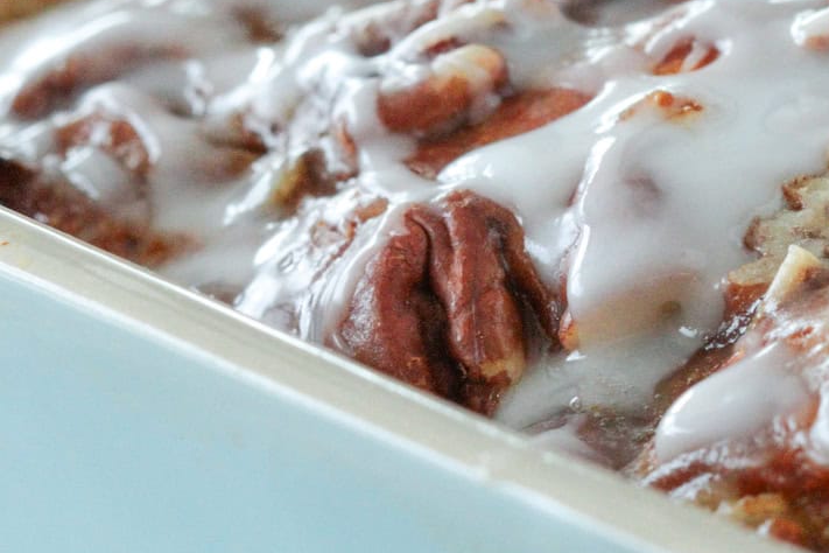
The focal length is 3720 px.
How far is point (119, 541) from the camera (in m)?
0.36
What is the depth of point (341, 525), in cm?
34.1
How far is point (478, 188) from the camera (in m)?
0.39
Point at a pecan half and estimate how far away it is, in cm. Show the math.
Location: (449, 301)
Opposite edges: (435, 392), (466, 190)
Size in pixels = sqrt((466 - 435)^2 + (392 - 190)^2) = 204 px
True size ≈ 2.1 cm
Distance = focal length * true size / size in pixels = 3720 * 2.1 / 204 = 38.3 cm
